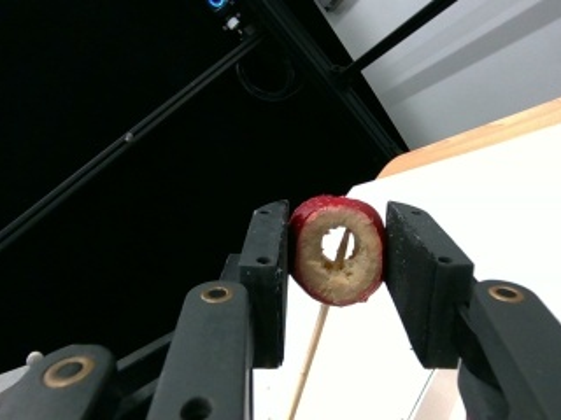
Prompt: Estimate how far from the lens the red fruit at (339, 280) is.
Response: Approximately 9.6 centimetres

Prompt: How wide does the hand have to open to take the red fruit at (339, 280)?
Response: Approximately 2.2 centimetres

